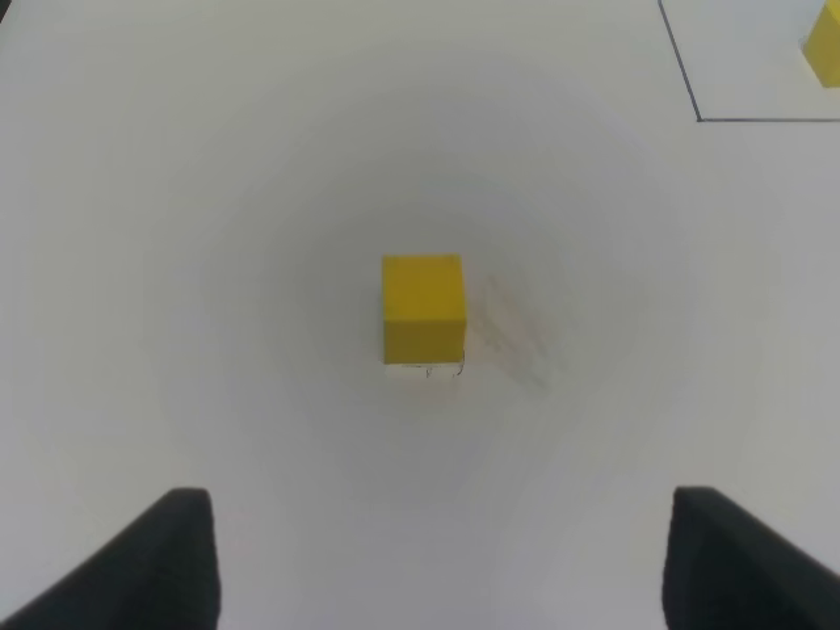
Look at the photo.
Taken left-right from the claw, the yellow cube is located 0.4 centimeters left.
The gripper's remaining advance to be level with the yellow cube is 23.7 centimeters.
